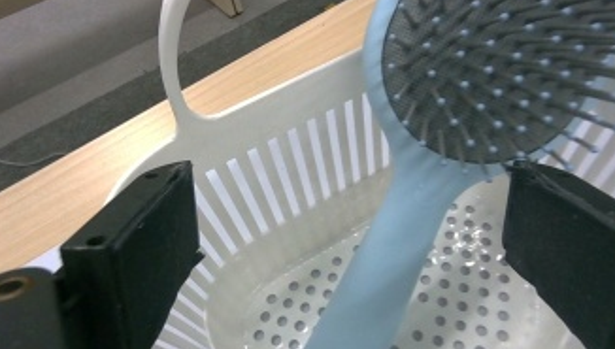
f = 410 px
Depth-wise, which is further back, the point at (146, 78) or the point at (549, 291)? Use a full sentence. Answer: Looking at the point at (146, 78) and the point at (549, 291), the one further back is the point at (146, 78).
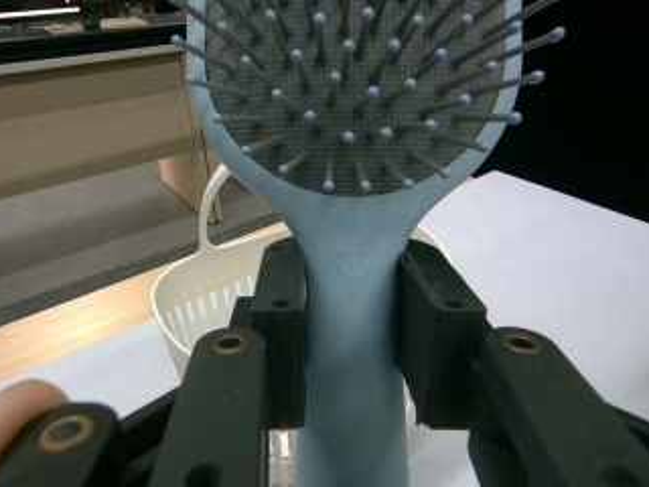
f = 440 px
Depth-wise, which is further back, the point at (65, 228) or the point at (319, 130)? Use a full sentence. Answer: Looking at the point at (65, 228) and the point at (319, 130), the one further back is the point at (65, 228).
